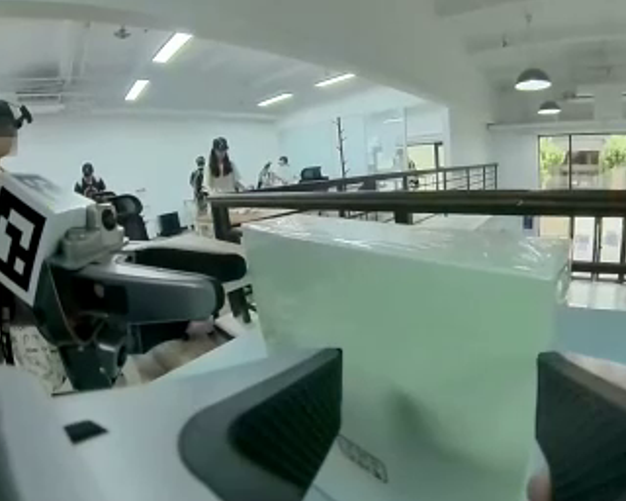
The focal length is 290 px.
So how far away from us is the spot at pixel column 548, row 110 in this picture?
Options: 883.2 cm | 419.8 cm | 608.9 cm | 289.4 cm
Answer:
419.8 cm
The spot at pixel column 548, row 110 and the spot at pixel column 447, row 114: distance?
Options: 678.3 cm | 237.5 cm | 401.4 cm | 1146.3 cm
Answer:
237.5 cm
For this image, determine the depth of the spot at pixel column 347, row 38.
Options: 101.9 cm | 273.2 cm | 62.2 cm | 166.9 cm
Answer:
273.2 cm
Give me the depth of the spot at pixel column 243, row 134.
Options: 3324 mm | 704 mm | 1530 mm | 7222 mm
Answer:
7222 mm
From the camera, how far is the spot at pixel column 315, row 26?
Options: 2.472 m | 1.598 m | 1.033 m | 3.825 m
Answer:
2.472 m
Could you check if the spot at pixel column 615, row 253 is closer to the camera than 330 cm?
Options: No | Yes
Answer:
No
